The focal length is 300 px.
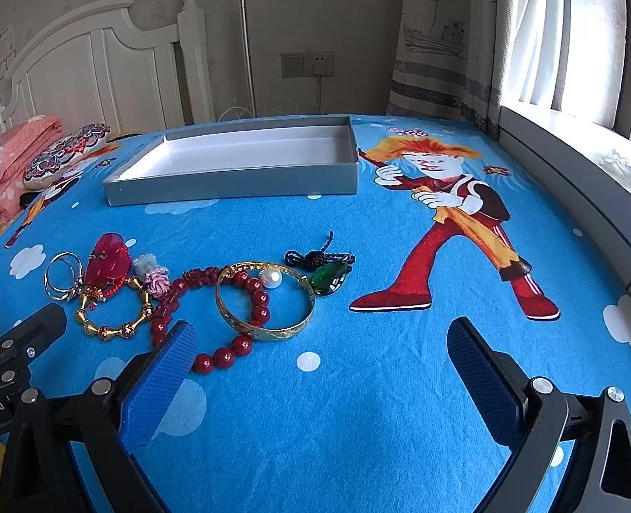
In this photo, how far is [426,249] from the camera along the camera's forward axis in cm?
21.9

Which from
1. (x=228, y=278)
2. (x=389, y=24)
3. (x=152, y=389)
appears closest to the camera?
(x=152, y=389)

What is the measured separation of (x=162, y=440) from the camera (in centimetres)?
11.9

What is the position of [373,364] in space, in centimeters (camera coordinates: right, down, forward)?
(3.1, 5.8, 15.2)

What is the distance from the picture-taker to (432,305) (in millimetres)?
179

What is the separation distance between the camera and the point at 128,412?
2.33 inches

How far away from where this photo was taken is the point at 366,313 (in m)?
0.178

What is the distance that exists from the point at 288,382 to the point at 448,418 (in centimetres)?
8.5

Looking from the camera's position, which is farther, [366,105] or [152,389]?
[366,105]

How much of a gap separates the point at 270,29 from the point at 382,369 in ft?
3.423

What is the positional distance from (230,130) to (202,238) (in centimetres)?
23.7

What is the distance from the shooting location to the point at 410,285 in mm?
192

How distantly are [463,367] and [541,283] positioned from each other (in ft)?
0.489

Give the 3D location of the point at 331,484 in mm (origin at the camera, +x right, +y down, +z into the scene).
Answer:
(6, 102, 105)

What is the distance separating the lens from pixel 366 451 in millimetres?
116

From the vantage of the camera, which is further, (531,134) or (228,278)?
(531,134)

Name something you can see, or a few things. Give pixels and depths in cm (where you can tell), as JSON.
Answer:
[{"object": "gold bangle", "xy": [265, 305]}, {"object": "green pendant", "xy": [331, 277], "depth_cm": 19.4}, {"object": "window ledge", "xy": [613, 181]}, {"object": "pearl", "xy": [271, 278], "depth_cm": 19.2}]

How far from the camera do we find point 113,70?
2.646 ft
